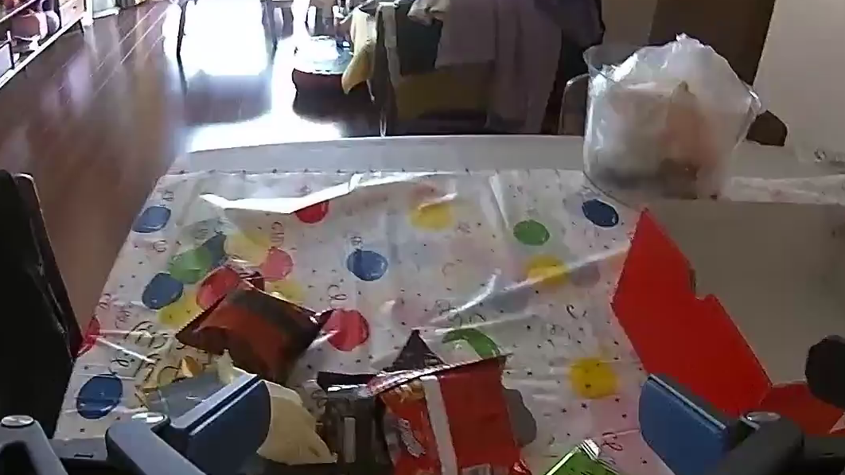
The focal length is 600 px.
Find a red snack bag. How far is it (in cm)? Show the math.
Location: (446, 424)
Edges: (390, 450), (511, 430)
Apparent size = √((511 - 390)² + (450 - 430)²) = 123 px
Physical size ≈ 7.9 cm
Distance from the camera = focal length · physical size / apparent size = 600 · 7.9 / 123 = 38.5 cm
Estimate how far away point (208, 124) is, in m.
2.538
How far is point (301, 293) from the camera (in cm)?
51.2
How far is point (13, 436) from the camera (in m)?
0.073
